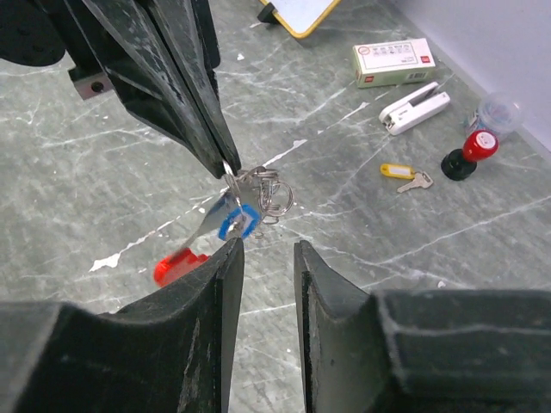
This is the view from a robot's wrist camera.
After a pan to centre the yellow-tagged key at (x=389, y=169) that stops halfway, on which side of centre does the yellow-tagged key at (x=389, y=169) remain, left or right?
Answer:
right
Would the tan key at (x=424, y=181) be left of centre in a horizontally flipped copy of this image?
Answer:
yes
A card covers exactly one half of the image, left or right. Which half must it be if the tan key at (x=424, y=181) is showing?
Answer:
left
